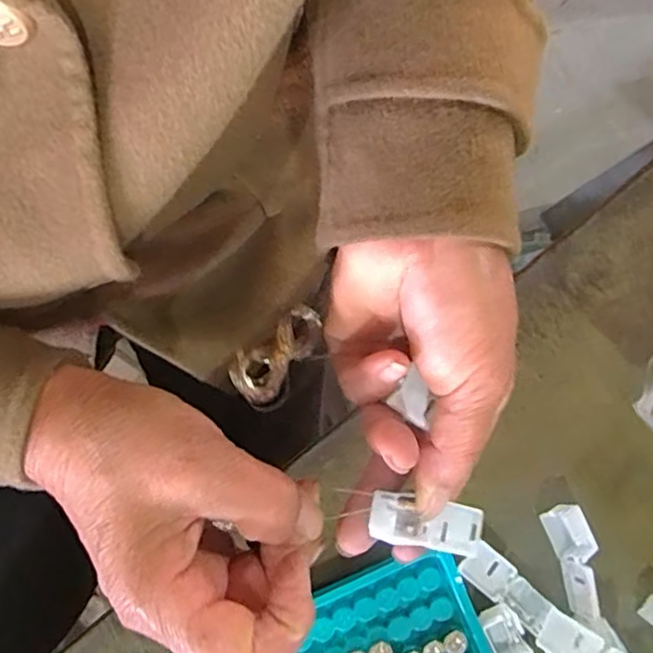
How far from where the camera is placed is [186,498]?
0.681 feet

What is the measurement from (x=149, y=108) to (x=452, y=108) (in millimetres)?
101

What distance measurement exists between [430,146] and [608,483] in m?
0.21

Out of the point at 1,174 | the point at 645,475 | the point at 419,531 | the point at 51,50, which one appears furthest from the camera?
the point at 645,475

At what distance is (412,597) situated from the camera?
31.0 cm

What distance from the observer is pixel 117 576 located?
20.3 centimetres

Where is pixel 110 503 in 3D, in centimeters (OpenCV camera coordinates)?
(-7.0, 5.8, 20.6)

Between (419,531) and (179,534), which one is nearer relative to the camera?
(179,534)

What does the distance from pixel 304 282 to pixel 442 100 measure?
23.6 cm

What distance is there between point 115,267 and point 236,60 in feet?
0.28

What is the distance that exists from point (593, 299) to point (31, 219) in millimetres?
272

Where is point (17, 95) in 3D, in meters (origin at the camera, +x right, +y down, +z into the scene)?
(-0.095, -0.071, 0.195)

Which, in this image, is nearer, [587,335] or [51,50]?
[51,50]

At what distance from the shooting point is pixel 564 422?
0.33 metres

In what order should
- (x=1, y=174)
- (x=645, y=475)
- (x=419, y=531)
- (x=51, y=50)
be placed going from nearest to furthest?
(x=51, y=50)
(x=1, y=174)
(x=419, y=531)
(x=645, y=475)

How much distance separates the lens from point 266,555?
0.23 metres

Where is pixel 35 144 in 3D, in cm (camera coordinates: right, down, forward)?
(-9.3, -5.8, 20.4)

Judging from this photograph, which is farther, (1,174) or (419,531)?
(419,531)

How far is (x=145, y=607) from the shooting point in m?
0.20

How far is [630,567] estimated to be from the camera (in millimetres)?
328

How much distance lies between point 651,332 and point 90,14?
0.30 meters

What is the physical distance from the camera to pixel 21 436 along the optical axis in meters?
0.22

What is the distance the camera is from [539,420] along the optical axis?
33.2 centimetres
